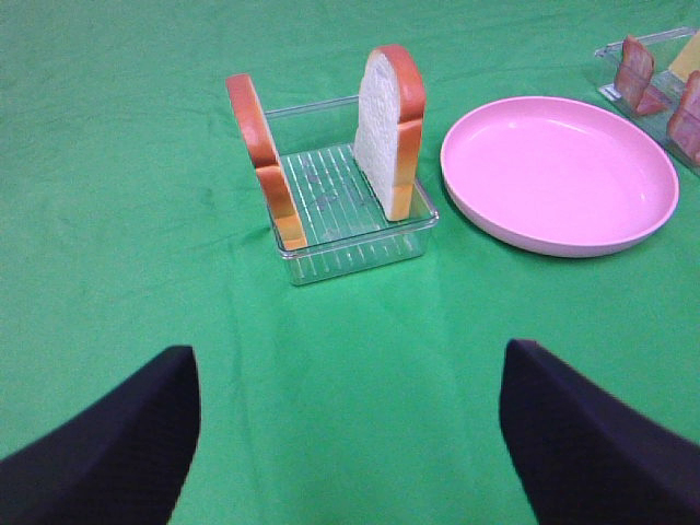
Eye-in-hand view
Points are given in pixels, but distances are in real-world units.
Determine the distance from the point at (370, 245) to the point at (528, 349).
About 12.8 inches.
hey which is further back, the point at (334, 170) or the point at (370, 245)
The point at (334, 170).
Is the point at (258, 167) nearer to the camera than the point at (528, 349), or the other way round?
The point at (528, 349).
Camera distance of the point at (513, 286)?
About 17.5 inches.
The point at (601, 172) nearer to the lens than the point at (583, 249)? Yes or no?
No.
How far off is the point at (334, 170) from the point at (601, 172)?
About 10.3 inches.
